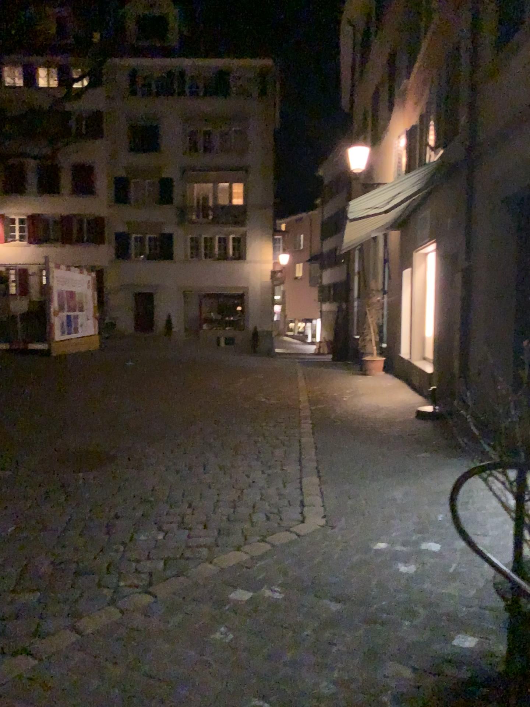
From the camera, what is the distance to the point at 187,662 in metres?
2.35

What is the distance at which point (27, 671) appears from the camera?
92.0 inches

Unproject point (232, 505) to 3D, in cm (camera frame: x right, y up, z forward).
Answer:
(-23, -113, 411)

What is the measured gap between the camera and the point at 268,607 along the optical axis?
275cm

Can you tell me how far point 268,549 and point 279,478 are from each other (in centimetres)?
133

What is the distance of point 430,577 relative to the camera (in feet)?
9.75

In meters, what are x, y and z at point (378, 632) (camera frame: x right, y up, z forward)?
(0.49, -1.24, 2.52)

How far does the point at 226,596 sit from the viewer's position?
2857 mm

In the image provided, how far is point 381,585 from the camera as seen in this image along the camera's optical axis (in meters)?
2.91

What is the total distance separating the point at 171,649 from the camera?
8.01 feet

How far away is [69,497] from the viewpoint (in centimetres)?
427

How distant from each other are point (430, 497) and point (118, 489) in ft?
7.56

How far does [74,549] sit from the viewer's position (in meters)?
3.44

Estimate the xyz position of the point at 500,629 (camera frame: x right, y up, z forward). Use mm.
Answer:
(1000, -1204, 2475)
